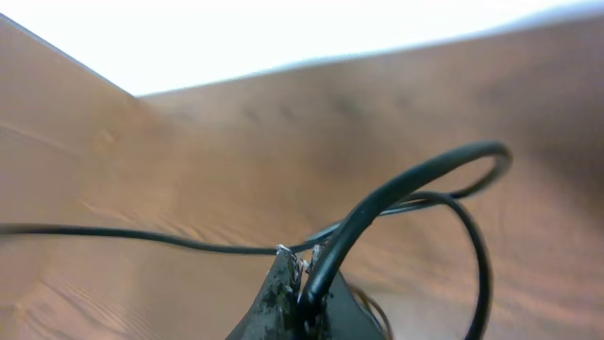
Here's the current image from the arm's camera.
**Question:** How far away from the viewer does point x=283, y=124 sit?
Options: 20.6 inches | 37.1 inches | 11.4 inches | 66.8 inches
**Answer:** 20.6 inches

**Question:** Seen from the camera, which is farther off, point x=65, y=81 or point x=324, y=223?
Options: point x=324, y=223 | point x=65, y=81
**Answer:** point x=65, y=81

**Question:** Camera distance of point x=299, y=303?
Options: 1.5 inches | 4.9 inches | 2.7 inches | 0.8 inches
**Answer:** 2.7 inches

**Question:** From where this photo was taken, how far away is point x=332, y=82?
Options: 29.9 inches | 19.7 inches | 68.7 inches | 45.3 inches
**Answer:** 19.7 inches

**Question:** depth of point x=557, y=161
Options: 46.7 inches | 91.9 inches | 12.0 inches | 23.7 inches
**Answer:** 12.0 inches

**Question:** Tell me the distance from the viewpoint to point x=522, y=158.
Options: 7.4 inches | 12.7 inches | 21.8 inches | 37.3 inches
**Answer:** 12.7 inches

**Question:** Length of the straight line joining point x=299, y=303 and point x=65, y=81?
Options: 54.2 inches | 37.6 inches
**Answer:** 37.6 inches

